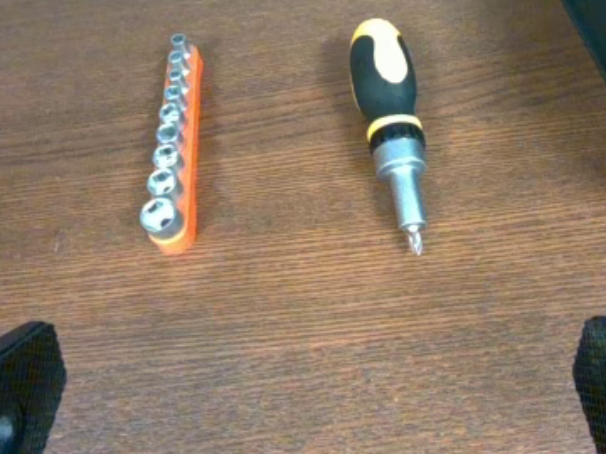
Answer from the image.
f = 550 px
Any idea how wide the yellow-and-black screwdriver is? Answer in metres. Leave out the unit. 0.023
